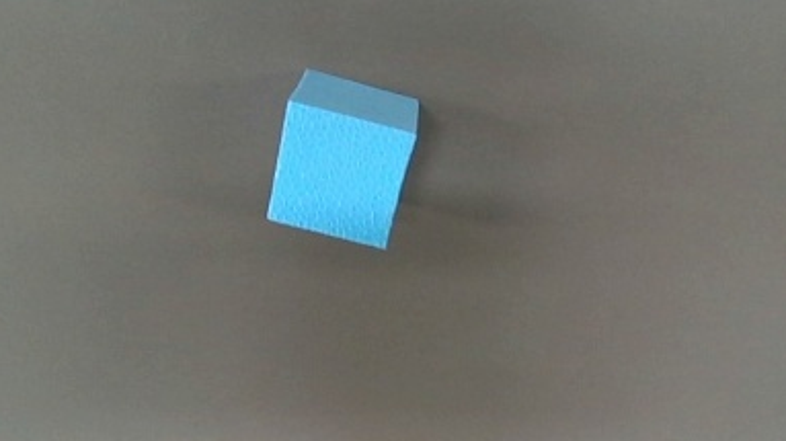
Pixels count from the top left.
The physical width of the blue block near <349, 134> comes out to 5.8 cm.
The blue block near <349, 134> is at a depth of 36.3 cm.
